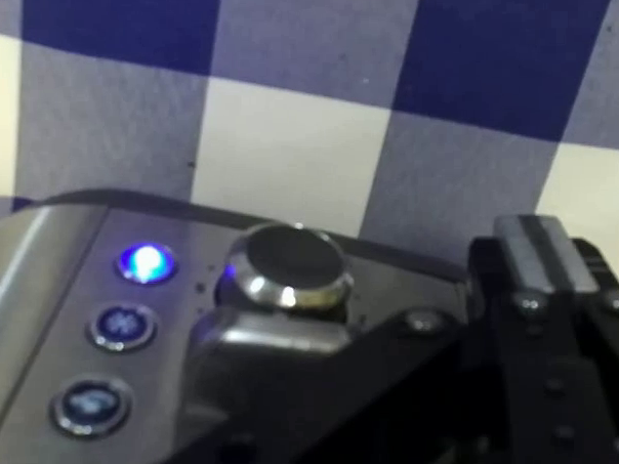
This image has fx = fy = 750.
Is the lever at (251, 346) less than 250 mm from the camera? yes
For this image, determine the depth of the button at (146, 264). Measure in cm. The button at (146, 264) sits about 14.8 cm away.
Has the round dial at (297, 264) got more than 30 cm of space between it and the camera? no
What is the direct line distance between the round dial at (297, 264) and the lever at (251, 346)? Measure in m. Just about 0.019 m.
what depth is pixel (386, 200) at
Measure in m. 0.198 m from the camera.
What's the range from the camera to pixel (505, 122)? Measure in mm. I'd say 185 mm.
